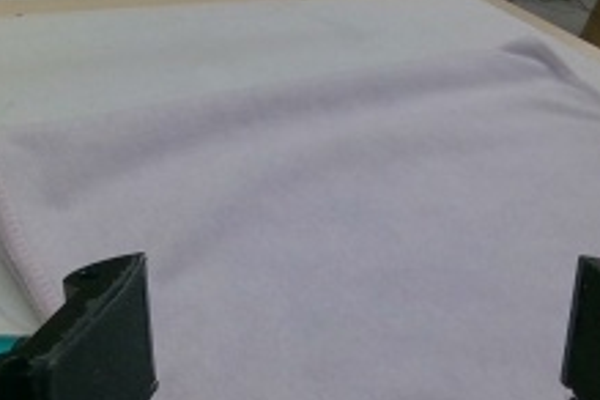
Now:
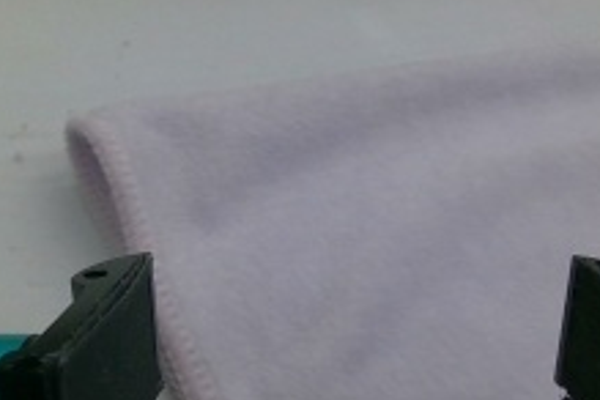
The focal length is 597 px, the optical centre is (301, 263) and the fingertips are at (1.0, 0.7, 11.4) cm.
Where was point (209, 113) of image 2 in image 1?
[60, 132]
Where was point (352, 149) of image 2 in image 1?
[181, 152]
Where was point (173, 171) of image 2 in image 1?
[33, 171]
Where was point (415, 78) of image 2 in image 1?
[233, 101]
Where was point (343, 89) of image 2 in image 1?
[170, 110]
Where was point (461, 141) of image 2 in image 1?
[275, 142]
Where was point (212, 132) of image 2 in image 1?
[62, 144]
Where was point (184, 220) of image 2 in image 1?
[42, 203]
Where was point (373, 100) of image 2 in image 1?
[196, 116]
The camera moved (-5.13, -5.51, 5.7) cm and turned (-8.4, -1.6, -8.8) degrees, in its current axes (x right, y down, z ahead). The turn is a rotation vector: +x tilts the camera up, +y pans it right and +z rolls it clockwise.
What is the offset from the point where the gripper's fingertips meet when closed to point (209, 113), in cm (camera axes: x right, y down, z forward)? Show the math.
Same point in image 1: (60, 132)
Lens distortion: small
Without the rotation = (60, 132) rotated by (8.4, 1.6, 8.8) degrees = (98, 3)
Disparity in x = 98 − 209 = -111 px
Pixels from centre = 98 − 301 = -203 px
Depth = (focal length × move right − pixels from centre × move ahead) / disparity = (597 × (-5.13) − (-203) × 5.7) / (-111) = (-3062.61 − (-1157.1)) / (-111) = -1905.51 / (-111) = 17.2 cm
Right of the camera = (x − centre x) × depth / focal length = (209 − 301) × 17.2 / 597 = -2.7 cm
Down from the camera = (y − centre y) × depth / focal length = (113 − 263) × 17.2 / 597 = -4.3 cm
From the fingertips = (right, down, depth) − fingertips = (-2.7, -4.3, 17.2) − (1.0, 0.7, 11.4) = (-3.7, -5.0, 5.8) cm
Between the fingers? no
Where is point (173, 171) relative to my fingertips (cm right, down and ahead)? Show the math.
Same point in image 1: (33, 171)
Lens distortion: small
Without the rotation = (33, 171) rotated by (8.4, 1.6, 8.8) degrees = (67, 40)
Disparity in y = 40 − 171 = -131 px
Pixels from centre = 40 − 263 = -223 px
Depth = (focal length × move down − pixels from centre × move ahead) / disparity = (597 × (-5.51) − (-223) × 5.7) / (-131) = (-3289.47 − (-1271.1)) / (-131) = -2018.37 / (-131) = 15.4 cm
Right of the camera = (x − centre x) × depth / focal length = (173 − 301) × 15.4 / 597 = -3.3 cm
Down from the camera = (y − centre y) × depth / focal length = (171 − 263) × 15.4 / 597 = -2.4 cm
From the fingertips = (right, down, depth) − fingertips = (-3.3, -2.4, 15.4) − (1.0, 0.7, 11.4) = (-4.3, -3.1, 4.0) cm
Between the fingers? no
